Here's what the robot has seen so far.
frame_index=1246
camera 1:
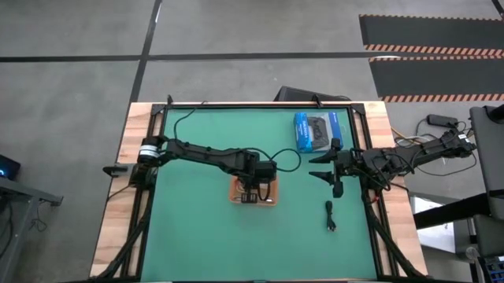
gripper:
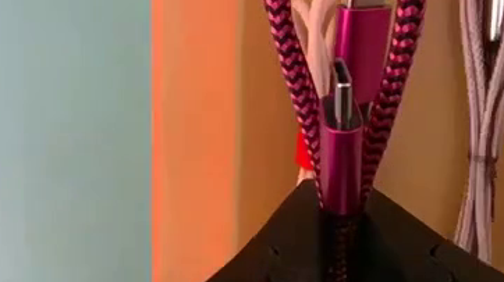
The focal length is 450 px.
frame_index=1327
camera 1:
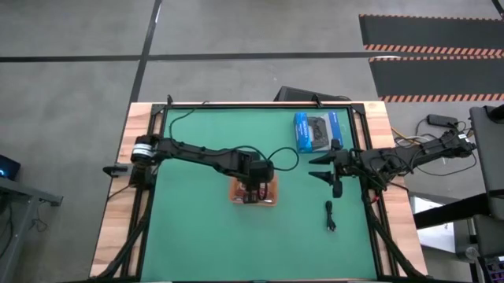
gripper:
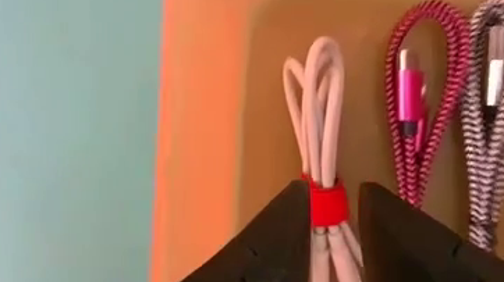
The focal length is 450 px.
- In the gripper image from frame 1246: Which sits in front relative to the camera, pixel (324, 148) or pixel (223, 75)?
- pixel (324, 148)
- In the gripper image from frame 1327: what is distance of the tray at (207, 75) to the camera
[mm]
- roughly 187 millimetres
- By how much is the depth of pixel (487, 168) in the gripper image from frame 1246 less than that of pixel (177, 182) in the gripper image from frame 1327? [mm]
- 36 millimetres
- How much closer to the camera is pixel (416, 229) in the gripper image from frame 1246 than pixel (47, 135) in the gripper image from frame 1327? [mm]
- 125 millimetres
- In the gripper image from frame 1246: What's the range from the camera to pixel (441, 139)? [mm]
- roughly 170 millimetres
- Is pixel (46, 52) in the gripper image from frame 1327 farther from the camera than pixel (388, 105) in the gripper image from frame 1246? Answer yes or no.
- yes
